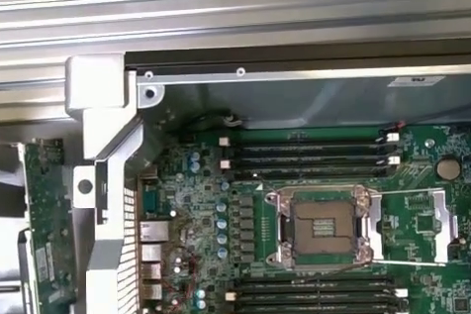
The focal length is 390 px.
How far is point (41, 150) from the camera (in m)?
0.312
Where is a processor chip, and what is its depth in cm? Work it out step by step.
Location: (325, 225)
Endpoints: (294, 228), (355, 226)
Apparent size = √((355 - 294)² + (228 - 226)²) = 61 px
Real size ≈ 5.4 cm
Distance = focal length · real size / apparent size = 390 · 5.4 / 61 = 34.5 cm
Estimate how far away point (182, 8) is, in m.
0.383
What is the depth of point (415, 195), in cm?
35.2
